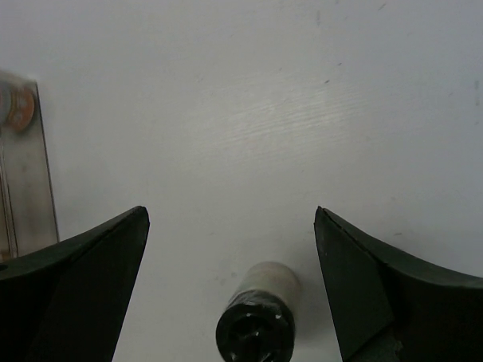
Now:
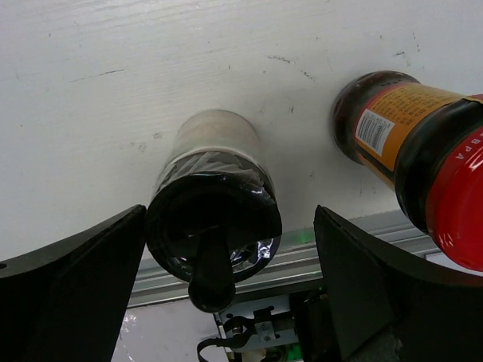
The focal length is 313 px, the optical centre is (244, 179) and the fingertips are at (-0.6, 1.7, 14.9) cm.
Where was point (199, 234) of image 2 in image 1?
[245, 339]
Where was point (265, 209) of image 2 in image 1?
[283, 329]
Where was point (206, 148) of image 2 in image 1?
[257, 288]
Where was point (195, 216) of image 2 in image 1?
[243, 327]
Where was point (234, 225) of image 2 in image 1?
[264, 336]
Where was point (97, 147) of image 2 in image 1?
[196, 278]
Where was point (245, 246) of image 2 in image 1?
[270, 352]
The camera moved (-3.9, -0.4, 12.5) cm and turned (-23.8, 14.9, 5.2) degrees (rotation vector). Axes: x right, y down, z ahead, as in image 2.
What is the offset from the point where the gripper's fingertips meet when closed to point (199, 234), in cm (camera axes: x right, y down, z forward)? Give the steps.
Match in image 1: (245, 339)
Lens distortion: small
With the camera's turn undone = (245, 339) rotated by (23.8, -14.9, -5.2) degrees = (173, 202)
Shift in y = 202 - 234 = -32 px
Pixels from centre = 202 - 179 = 23 px
Depth = (focal length * move down - pixels from centre * move ahead) / shift = (313 * (-0.4) - 23 * 12.5) / (-32) = (-125.2 - 287.5) / (-32) = -412.7 / (-32) = 12.9 cm
Right of the camera = (x - centre x) * depth / focal length = (199 - 244) * 12.9 / 313 = -1.9 cm
Down from the camera = (y - centre y) * depth / focal length = (234 - 179) * 12.9 / 313 = 2.3 cm
Offset = (right, down, depth) - fingertips = (-1.9, 2.3, 12.9) - (-0.6, 1.7, 14.9) = (-1.3, 0.6, -2.0) cm
Would closing now pinch that exact spot? maybe
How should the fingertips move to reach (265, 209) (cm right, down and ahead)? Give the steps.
Match in image 1: (283, 329)
Lens distortion: small
With the camera's turn undone = (283, 329) rotated by (23.8, -14.9, -5.2) degrees = (207, 188)
Shift in x = 207 - 265 = -58 px
Pixels from centre = 207 - 244 = -37 px
Depth = (focal length * move right - pixels from centre * move ahead) / shift = (313 * (-3.9) - (-37) * 12.5) / (-58) = (-1220.7 - (-462.5)) / (-58) = -758.2 / (-58) = 13.1 cm
Right of the camera = (x - centre x) * depth / focal length = (265 - 244) * 13.1 / 313 = 0.9 cm
Down from the camera = (y - centre y) * depth / focal length = (209 - 179) * 13.1 / 313 = 1.3 cm
Offset = (right, down, depth) - fingertips = (0.9, 1.3, 13.1) - (-0.6, 1.7, 14.9) = (1.5, -0.4, -1.8) cm
Would closing now pinch that exact spot? maybe
